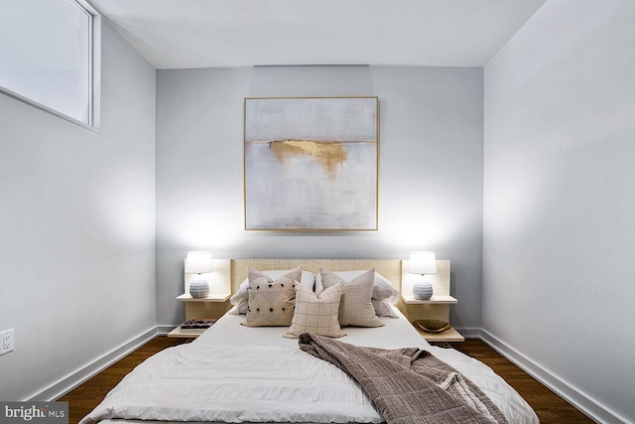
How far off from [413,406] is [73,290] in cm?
230

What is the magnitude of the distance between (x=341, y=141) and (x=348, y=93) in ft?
1.58

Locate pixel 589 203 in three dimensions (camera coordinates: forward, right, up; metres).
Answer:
(2.19, 1.62, 0.05)

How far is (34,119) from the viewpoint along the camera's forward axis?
217 cm

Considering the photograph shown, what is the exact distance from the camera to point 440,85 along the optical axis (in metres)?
3.64

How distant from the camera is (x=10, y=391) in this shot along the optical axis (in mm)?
2012

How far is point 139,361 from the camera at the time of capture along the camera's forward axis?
2.99 meters

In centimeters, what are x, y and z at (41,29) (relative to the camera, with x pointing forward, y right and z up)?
(234, -175, 116)

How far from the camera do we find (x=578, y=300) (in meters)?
2.29

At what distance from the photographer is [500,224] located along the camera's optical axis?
130 inches

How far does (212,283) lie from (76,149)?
166cm

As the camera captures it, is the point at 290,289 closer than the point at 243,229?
Yes

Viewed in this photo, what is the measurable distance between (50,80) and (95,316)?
1.66 m

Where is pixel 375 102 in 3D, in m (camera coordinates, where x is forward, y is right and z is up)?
(3.61, 0.57, 1.07)

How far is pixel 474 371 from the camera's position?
5.77 feet

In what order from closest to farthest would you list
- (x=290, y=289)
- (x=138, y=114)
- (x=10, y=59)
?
(x=10, y=59), (x=290, y=289), (x=138, y=114)

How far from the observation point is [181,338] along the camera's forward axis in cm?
353

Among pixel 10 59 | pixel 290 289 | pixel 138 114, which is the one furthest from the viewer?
pixel 138 114

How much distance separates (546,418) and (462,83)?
2.88m

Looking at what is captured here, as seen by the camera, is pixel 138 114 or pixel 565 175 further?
pixel 138 114

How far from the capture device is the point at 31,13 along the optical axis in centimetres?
225

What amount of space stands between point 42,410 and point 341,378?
1714mm

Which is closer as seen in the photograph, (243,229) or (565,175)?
(565,175)
